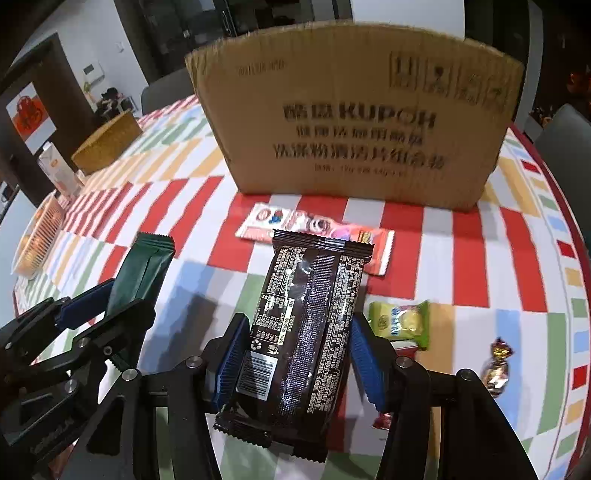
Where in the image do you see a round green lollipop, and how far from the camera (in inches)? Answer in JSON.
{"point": null, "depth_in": null}
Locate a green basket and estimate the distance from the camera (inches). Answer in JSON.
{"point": null, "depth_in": null}
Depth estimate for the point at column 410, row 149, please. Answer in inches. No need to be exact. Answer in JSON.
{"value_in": 6}
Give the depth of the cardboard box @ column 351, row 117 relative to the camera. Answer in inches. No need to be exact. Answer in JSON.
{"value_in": 5}
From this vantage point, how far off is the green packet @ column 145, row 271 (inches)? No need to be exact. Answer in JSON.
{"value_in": 5}
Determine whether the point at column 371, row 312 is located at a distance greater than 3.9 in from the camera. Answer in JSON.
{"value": true}
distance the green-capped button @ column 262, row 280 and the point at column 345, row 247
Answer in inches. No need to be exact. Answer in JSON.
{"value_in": null}
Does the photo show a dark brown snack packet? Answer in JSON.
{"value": true}
